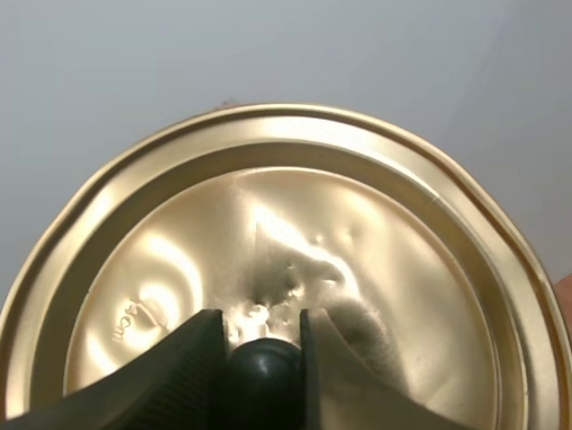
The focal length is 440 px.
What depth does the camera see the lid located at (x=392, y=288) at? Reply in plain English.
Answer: From the viewpoint of this photo, the lid located at (x=392, y=288) is 13.7 centimeters away.
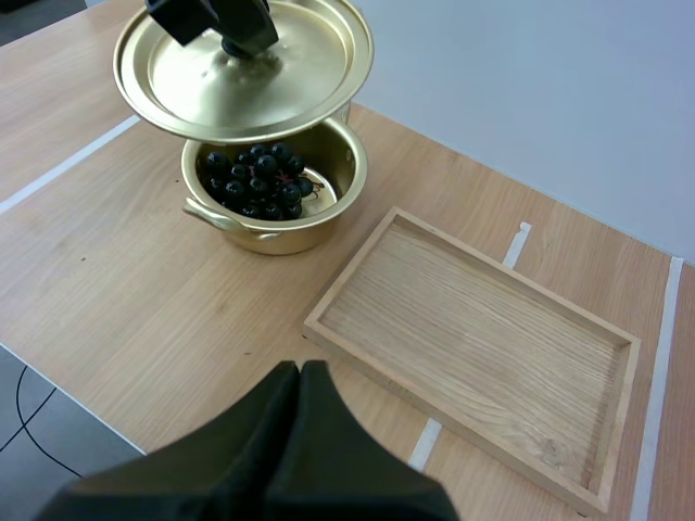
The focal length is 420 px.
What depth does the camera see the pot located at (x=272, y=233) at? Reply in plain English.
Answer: From the viewpoint of this photo, the pot located at (x=272, y=233) is 34.9 centimeters away.
